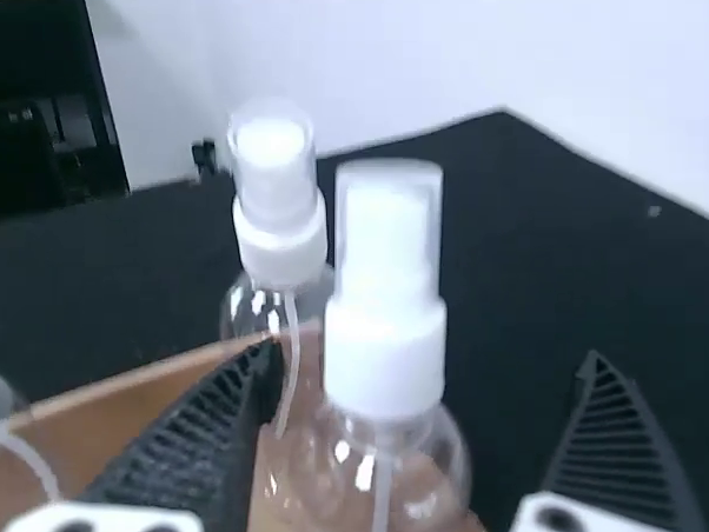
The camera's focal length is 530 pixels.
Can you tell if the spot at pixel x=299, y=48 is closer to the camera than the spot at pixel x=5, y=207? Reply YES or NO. YES
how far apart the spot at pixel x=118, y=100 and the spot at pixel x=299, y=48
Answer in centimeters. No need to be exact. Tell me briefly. Straight line: 82 centimetres.
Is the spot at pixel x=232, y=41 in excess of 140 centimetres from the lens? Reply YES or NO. NO
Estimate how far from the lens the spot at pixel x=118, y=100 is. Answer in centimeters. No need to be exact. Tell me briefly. Depth: 140 centimetres.
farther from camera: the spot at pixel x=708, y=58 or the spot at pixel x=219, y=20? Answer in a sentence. That's the spot at pixel x=219, y=20.
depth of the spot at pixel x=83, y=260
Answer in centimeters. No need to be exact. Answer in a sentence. The camera is 30 centimetres from the spot at pixel x=83, y=260.
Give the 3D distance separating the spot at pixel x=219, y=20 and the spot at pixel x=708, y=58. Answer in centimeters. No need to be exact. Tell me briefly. Somewhere around 92 centimetres.
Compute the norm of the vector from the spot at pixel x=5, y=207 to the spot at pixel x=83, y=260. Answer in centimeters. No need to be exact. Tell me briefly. About 135 centimetres, straight-line.
